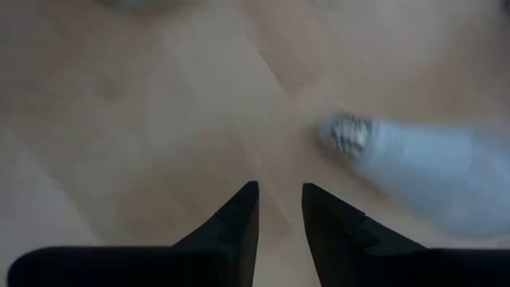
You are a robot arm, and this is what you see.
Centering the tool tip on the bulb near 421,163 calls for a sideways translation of 8.1 centimeters right.
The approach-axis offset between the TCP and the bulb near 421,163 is 3.3 centimeters.
